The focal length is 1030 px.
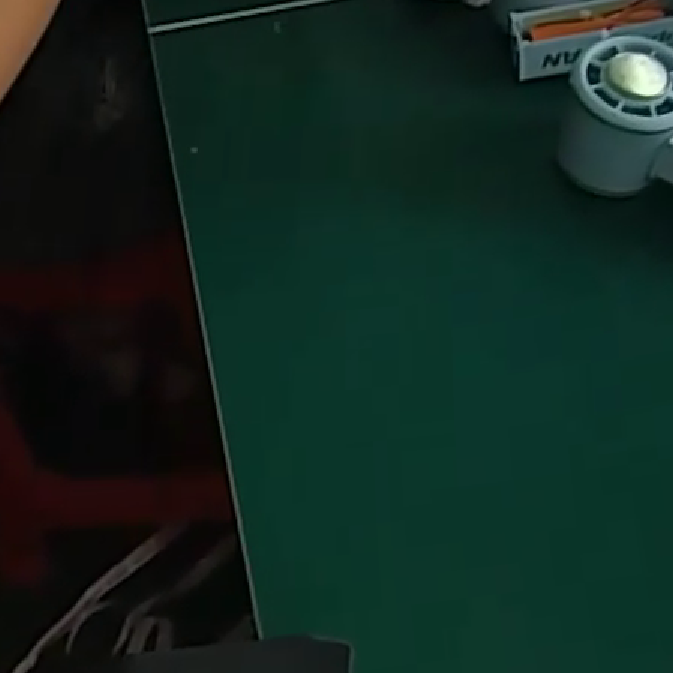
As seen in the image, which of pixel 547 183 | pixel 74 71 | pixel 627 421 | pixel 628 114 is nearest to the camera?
pixel 628 114

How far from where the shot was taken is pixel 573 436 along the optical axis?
574 mm

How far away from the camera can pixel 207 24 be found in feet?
1.93

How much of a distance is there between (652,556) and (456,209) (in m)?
0.23

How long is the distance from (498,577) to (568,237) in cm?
20.4

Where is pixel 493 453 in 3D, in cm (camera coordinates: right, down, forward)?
(8.8, 6.4, 57.8)

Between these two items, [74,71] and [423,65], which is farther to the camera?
[74,71]

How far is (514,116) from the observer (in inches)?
20.98

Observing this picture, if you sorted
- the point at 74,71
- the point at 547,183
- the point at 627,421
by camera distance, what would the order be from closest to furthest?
the point at 547,183 < the point at 627,421 < the point at 74,71

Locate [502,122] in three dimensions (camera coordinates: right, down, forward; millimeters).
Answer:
(87, -113, 531)

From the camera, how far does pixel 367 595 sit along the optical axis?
60.0 centimetres

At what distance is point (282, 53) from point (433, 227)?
0.475 feet

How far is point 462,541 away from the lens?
596 millimetres

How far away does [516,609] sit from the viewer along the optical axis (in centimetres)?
60.2

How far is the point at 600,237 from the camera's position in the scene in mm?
517

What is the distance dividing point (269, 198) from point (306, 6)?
0.13 metres

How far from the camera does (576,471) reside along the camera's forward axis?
580 mm

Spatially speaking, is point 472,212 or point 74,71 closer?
point 472,212

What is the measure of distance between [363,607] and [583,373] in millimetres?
184

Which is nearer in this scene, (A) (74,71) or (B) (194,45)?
(B) (194,45)

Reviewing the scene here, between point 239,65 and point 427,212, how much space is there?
0.15 meters

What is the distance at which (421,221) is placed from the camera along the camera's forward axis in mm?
539

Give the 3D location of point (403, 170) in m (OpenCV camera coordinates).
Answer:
(0.036, -0.088, 0.539)
